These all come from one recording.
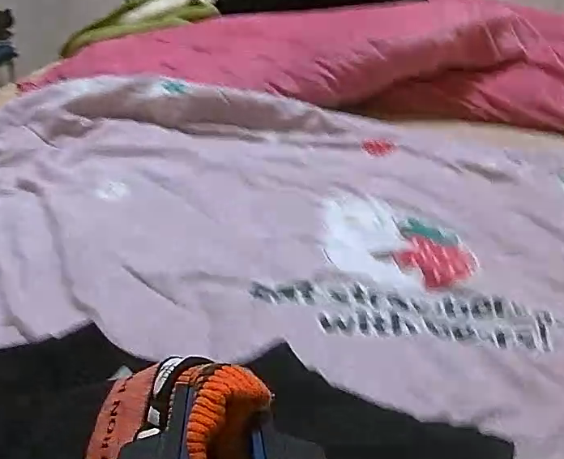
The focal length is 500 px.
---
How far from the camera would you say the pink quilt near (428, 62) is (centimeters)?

80.4 cm

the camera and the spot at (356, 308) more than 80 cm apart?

Nope

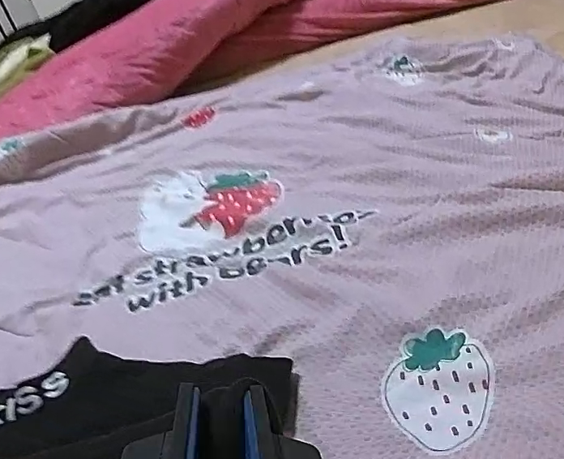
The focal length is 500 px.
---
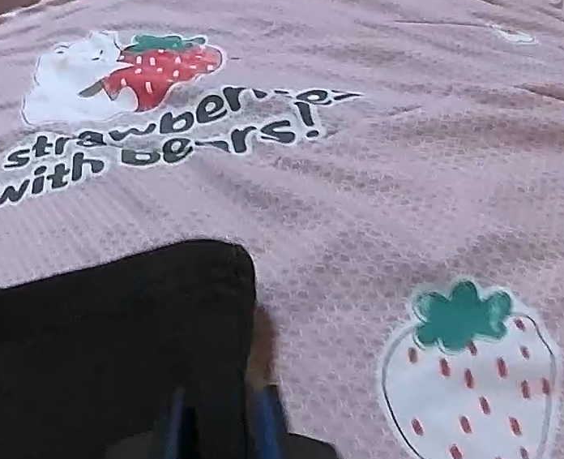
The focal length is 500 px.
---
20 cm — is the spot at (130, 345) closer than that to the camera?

Yep

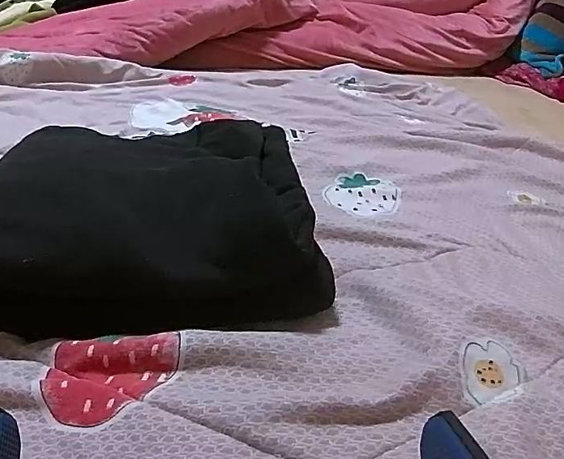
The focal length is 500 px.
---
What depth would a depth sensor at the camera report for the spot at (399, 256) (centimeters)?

29.4 cm

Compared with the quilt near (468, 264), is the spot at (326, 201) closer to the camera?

Nope

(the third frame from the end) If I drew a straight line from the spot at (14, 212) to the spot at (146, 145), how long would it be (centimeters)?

20.0 cm

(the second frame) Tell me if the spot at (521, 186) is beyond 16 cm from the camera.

Yep

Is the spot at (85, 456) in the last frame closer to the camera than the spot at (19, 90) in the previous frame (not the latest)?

Yep

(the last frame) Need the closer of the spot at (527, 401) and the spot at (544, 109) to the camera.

The spot at (527, 401)

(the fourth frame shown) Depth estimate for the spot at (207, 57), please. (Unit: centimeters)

100.3 cm

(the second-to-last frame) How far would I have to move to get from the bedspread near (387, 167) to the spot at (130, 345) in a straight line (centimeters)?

12.9 cm

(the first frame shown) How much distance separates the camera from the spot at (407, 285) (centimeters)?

39.5 cm

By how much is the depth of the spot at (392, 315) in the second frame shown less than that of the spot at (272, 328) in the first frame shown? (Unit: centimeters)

6.7 cm

